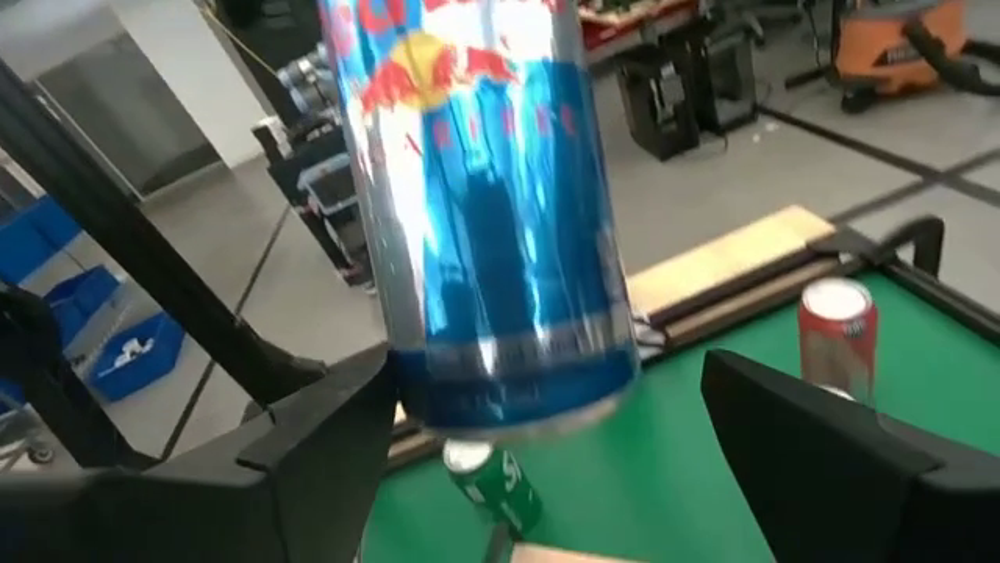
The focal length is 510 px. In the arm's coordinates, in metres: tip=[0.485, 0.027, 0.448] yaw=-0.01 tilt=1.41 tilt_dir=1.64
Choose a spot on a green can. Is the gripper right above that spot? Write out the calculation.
Green can: at (485, 468)
Going straight down, the gripper lands at: (550, 369)
Offset right in the image: about -0.114 m
Offset up in the image: about 0.163 m, after correcting for the viewing angle (in raw pixels, the point is below the landing spot)
Image right, in the arm's axes = (cos(yaw), sin(yaw)) = (cos(-0.01), sin(-0.01)) = (1.000, -0.010)
Image up, in the arm's axes = (-sin(yaw), cos(yaw)) = (0.010, 1.000)
Move = offset right * image right + offset up * image up = -0.114 * (1.000, -0.010) + 0.163 * (0.010, 1.000) = (-0.112, 0.164) m
New position = tip + move = (0.485, 0.027) + (-0.112, 0.164) = (0.373, 0.191) m
Distance to move = sqrt((-0.112)^2 + 0.164^2) = 0.199 m
Lined up (within 0.02 m)? 0.199 >= 0.02, so no
